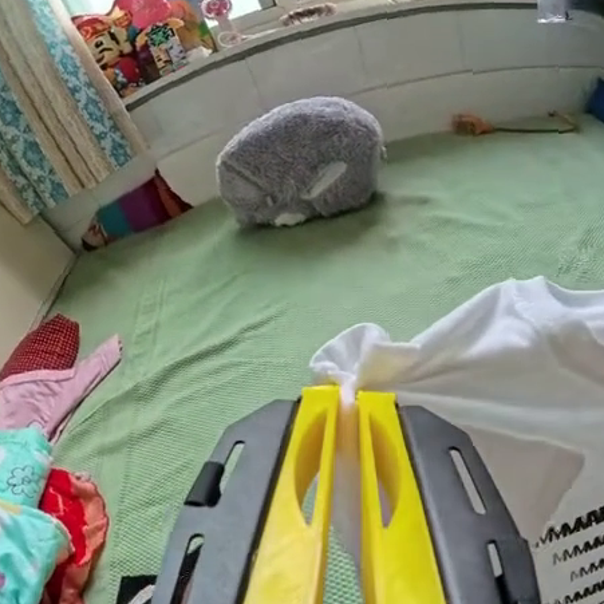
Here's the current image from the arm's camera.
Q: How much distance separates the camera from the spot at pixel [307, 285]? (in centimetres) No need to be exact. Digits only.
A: 77
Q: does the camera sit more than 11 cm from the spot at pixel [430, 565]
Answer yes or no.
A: no
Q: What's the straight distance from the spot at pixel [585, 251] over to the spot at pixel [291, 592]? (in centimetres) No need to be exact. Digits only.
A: 79
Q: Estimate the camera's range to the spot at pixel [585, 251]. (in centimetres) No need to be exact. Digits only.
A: 60
